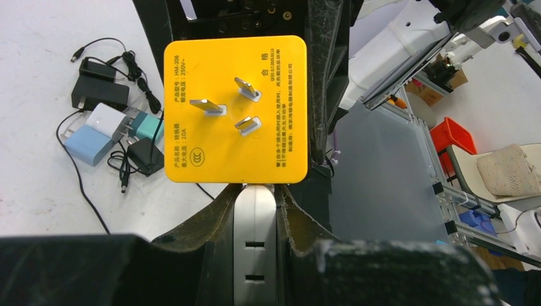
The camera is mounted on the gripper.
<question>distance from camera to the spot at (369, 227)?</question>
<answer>Close to 582 millimeters.</answer>
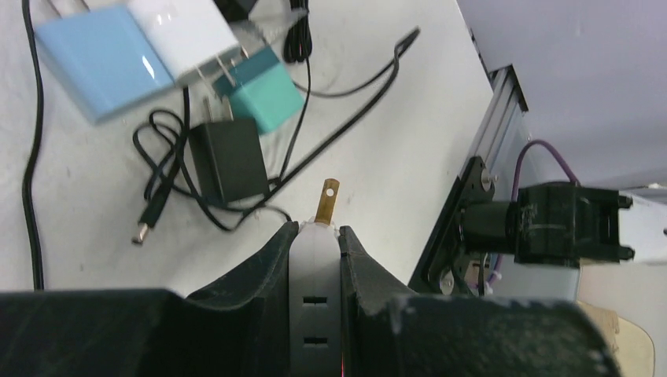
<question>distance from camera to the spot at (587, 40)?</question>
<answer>Close to 469 millimeters.</answer>
